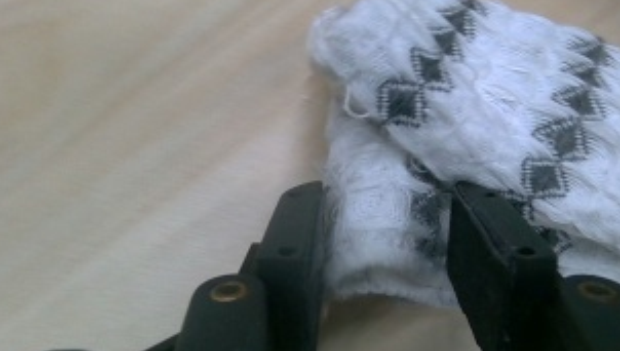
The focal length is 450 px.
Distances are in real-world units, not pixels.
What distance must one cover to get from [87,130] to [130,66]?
0.87 inches

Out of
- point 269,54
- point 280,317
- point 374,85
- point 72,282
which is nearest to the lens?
point 280,317

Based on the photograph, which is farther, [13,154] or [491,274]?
[13,154]

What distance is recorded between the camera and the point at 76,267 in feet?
0.374

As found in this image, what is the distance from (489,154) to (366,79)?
0.030 m

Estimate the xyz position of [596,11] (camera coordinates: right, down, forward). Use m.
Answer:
(0.101, -0.058, 0.151)

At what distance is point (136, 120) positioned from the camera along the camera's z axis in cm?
12.7

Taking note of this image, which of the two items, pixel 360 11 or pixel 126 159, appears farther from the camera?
pixel 126 159

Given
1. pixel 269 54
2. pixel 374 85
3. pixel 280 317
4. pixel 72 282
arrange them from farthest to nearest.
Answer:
pixel 269 54
pixel 72 282
pixel 374 85
pixel 280 317

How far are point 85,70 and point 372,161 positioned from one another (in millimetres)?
88

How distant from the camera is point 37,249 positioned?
115 millimetres

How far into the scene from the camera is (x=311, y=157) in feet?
0.415

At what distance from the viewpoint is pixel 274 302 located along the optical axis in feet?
0.229

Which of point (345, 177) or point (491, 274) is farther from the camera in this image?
point (345, 177)

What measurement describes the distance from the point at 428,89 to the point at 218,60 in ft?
0.227

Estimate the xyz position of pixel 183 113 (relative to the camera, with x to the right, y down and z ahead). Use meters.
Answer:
(-0.035, -0.017, 0.128)

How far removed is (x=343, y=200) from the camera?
96mm

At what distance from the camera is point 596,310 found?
6.0 cm

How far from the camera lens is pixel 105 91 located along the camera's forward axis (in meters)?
0.129

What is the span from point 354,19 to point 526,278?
62 millimetres

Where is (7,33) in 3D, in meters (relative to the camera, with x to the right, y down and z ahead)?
(-0.085, -0.040, 0.133)

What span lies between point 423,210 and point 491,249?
2.2 cm

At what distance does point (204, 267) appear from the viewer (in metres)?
0.116
